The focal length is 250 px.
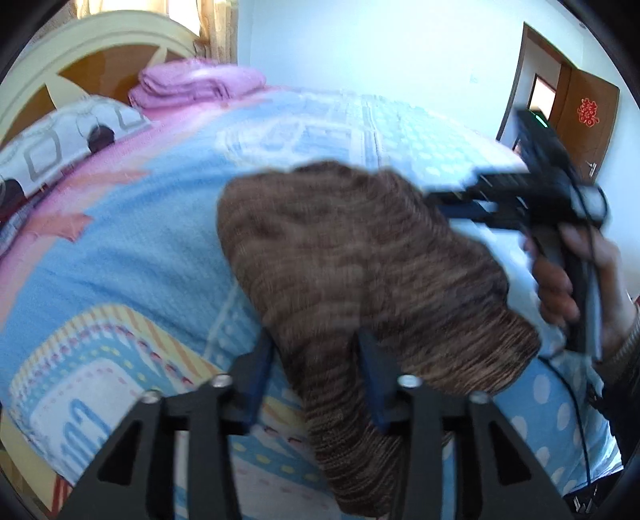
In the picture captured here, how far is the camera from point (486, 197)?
0.535ft

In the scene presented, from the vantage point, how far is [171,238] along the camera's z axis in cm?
19.3

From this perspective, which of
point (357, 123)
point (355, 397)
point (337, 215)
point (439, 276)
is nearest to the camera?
point (355, 397)

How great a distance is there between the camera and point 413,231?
7.50 inches

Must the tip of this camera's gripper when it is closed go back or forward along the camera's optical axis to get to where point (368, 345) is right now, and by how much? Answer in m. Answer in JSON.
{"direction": "back", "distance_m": 0.032}

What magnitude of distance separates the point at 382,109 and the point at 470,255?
0.833 metres

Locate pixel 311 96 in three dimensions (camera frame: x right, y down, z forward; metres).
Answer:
(-0.003, -0.660, 0.749)

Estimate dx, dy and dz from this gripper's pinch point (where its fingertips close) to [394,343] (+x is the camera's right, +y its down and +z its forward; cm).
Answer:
(5.0, 0.9, 0.9)

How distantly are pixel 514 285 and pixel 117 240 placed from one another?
1.401 ft

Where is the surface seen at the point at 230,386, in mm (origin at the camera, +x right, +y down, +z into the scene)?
(-27, 38, 71)

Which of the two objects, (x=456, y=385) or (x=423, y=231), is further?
(x=423, y=231)

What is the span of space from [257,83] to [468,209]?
1131mm

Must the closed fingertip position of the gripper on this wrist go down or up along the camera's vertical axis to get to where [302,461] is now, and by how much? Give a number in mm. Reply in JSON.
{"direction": "down", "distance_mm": 69}

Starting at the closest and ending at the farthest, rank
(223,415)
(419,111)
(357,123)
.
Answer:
1. (223,415)
2. (357,123)
3. (419,111)

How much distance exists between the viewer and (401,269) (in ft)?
0.545

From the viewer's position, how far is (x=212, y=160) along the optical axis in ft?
1.011

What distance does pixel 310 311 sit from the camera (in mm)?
119

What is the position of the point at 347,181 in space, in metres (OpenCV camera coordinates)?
(0.033, -0.085, 0.217)

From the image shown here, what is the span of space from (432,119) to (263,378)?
3.813 feet

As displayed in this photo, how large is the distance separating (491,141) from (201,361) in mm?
1458

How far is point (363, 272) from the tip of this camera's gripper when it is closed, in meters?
0.052

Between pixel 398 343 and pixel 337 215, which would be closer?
pixel 398 343

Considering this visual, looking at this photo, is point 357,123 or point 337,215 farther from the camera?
point 357,123

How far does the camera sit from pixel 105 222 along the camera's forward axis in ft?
0.644

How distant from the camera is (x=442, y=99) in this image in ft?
5.174

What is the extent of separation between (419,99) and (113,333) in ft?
8.064

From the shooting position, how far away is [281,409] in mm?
122
